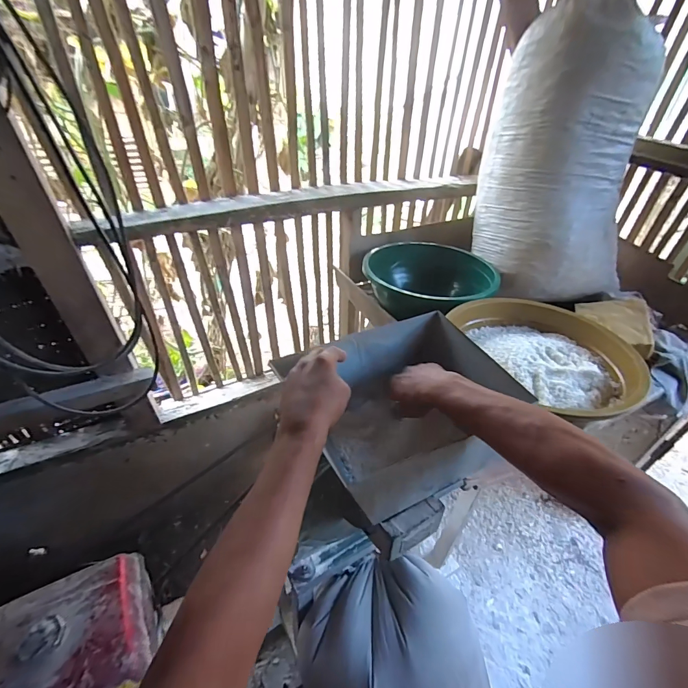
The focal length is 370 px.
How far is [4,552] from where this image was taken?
1215 millimetres

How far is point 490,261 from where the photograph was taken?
1.07m

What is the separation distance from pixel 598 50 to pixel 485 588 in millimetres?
1557

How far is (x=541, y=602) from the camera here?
117.6 centimetres

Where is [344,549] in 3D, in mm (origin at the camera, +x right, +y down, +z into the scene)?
(3, 473, 820)

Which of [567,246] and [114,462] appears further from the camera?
[114,462]

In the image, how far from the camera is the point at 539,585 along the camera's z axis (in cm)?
121.9

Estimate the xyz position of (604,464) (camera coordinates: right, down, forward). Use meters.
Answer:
(0.210, 0.097, 0.275)

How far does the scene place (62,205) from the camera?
2.676ft

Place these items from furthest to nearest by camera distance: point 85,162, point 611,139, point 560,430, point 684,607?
point 611,139
point 85,162
point 560,430
point 684,607

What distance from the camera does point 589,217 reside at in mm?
955

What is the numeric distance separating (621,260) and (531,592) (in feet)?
3.95

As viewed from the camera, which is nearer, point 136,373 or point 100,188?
point 100,188

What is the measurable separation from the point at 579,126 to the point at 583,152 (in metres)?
0.06

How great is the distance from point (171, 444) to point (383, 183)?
3.620 feet

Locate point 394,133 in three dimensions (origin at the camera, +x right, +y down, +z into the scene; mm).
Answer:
(153, -601, 1108)

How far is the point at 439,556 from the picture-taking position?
116.7cm

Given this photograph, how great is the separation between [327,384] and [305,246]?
87.3 centimetres

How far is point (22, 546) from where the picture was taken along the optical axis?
4.109 feet

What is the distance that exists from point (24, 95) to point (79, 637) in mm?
901

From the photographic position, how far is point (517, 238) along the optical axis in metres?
0.98

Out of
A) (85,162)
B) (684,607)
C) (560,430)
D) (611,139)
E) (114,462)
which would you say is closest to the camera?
(684,607)

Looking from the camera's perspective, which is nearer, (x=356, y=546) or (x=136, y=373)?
(x=356, y=546)
